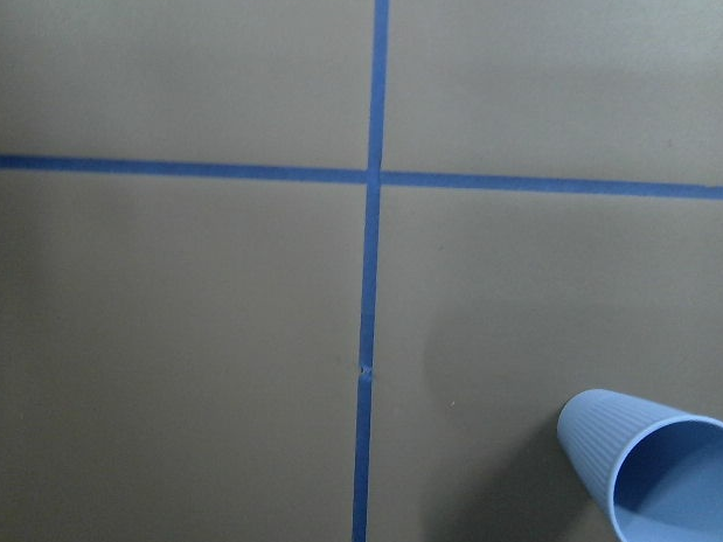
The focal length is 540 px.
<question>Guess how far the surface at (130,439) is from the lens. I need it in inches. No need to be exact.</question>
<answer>~15 in</answer>
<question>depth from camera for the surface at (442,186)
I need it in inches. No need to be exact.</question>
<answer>~15 in</answer>
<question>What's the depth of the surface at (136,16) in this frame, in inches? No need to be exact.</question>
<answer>~15 in</answer>
